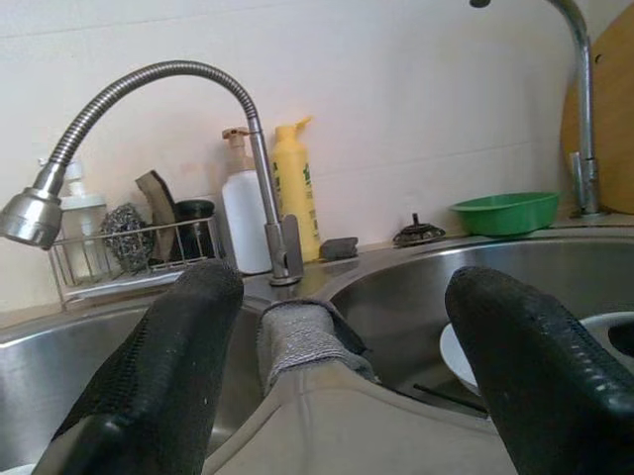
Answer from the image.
### At what distance from the camera does point (x=547, y=302) appear?
7.3 cm

### the camera and point (x=268, y=285) less than 100 cm apart? (yes/no)
yes

### distance from camera to point (x=477, y=187)?
61.4 cm

### Along the viewing direction, how far away is point (x=331, y=439)?
17.9 cm

### distance from point (x=547, y=302) to point (x=268, y=285)?
41.2 cm

### Not the pixel distance, the real one: how far is point (x=331, y=439) from point (x=44, y=203)?
26.3 cm

### How far are point (x=326, y=70) and point (x=477, y=187) from each other?
28.6 cm

